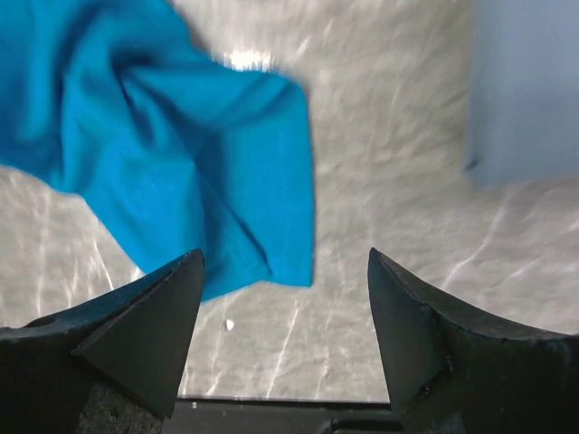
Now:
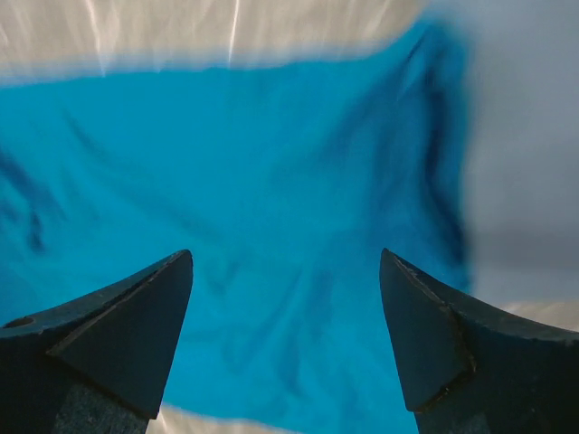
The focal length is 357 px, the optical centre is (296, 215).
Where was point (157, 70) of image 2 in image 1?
out of view
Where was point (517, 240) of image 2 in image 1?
[542, 91]
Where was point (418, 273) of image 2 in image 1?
on the gripper
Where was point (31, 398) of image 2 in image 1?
on the gripper
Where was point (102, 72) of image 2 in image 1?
out of view
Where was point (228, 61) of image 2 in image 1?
out of view
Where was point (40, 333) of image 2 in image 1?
on the gripper
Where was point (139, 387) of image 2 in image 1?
on the gripper
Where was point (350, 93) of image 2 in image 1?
out of view
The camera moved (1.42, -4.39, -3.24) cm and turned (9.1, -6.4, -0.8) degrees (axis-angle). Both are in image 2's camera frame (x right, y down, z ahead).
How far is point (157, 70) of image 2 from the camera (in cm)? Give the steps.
Same point in image 1: out of view, so can't triangulate
Depth by eye ≈ 26.7 cm
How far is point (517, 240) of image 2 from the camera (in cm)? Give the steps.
Same point in image 1: (542, 91)
Lens distortion: small
Corrected for the turn = (542, 91) rotated by (-9.1, 6.4, 0.8) degrees = (595, 148)
Parallax in y = 148 − 240 = -92 px
Pixels from centre = 148 − 215 = -67 px
Depth = (focal length × move down − pixels from centre × move ahead) ÷ parallax = (357 × (-4.39) − (-67) × (-3.24)) ÷ (-92) = (-1567.23 − 217.08) ÷ (-92) = -1784.31 ÷ (-92) = 19.4 cm
